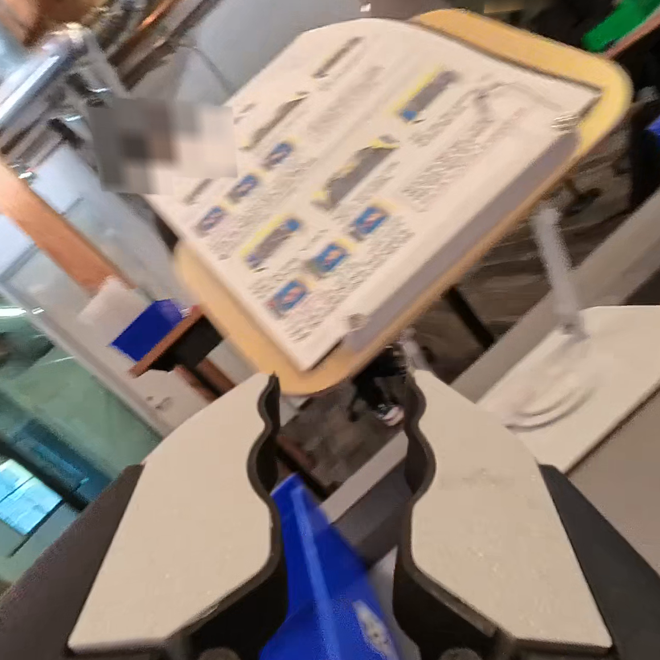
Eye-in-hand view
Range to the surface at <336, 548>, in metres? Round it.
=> 0.33 m.
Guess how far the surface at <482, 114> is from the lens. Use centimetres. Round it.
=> About 39 cm from the camera.
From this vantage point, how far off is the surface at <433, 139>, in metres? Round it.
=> That's 0.39 m.
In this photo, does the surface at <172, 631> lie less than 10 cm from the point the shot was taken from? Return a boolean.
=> true
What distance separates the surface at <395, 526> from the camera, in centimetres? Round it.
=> About 40 cm from the camera.
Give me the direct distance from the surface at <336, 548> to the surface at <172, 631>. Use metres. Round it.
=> Roughly 0.30 m in a straight line.
